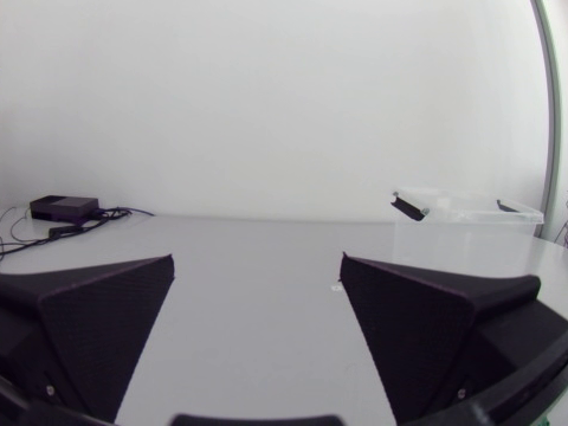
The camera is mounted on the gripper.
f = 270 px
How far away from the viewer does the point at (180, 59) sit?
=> 65cm
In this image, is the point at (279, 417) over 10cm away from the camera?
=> yes
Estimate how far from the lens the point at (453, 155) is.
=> 80cm
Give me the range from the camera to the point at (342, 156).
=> 77cm
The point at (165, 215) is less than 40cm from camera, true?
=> no
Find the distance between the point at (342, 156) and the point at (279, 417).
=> 69cm
